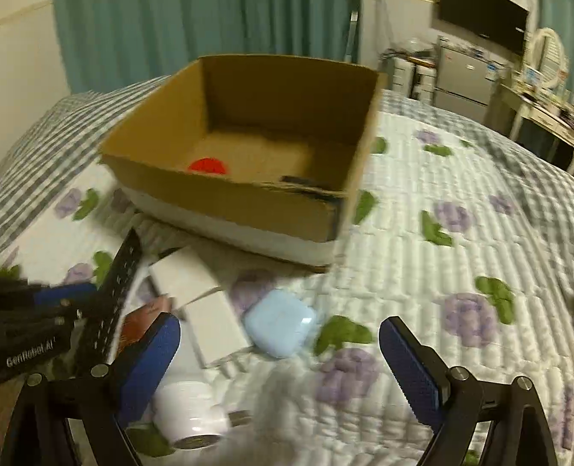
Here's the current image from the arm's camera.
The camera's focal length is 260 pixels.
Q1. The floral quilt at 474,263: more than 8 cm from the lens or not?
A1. yes

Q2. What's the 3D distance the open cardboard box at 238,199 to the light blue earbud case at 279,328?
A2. about 9.7 cm

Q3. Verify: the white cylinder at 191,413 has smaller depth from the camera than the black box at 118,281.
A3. yes

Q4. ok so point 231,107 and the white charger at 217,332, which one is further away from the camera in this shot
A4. point 231,107

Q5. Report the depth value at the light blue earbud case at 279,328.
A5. about 18.6 cm

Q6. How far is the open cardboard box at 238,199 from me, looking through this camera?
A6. about 16.7 cm

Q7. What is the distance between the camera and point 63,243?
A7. about 22.4 cm

